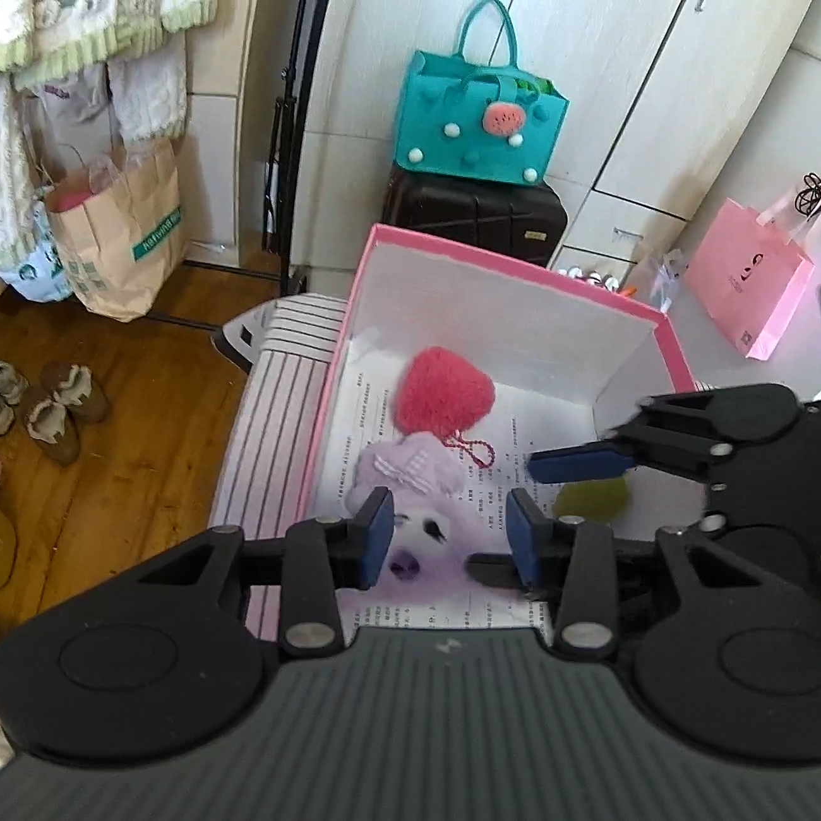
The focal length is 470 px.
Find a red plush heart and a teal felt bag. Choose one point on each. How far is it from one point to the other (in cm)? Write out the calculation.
Red plush heart: pixel (443, 398), depth ~ 29.4 cm
Teal felt bag: pixel (481, 120), depth ~ 73.3 cm
Gap in the image plane ~ 48.1 cm
Depth gap = 73.3 - 29.4 = 43.9 cm
Straight-line distance = sqrt(gap in the image plane**2 + depth gap**2) = sqrt(48.1**2 + 43.9**2) = 65.1 cm
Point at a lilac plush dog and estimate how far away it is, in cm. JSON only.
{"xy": [424, 499], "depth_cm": 26.4}
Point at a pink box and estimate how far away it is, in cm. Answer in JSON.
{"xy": [671, 335], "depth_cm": 28.6}
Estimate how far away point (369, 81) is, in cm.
79.8
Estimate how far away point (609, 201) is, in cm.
110.3
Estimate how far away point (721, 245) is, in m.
0.946
